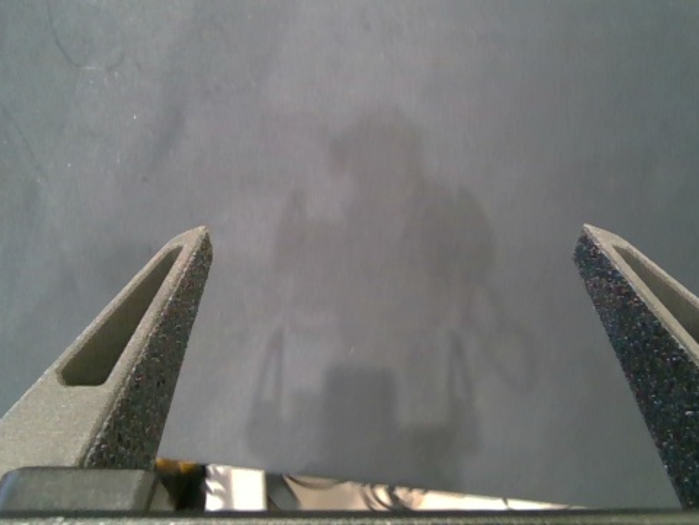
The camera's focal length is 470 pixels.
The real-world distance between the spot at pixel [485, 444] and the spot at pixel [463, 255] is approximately 4.3 inches.
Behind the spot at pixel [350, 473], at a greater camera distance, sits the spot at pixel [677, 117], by 1.7 inches.
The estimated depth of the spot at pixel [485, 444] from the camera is 10.5 inches.
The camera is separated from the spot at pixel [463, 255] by 11.3 inches.
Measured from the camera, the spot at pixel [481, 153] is 11.8 inches away.
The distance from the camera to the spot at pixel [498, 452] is 10.5 inches.
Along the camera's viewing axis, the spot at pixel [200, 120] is 11.7 inches out.
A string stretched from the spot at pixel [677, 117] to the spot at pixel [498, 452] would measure 9.6 inches.
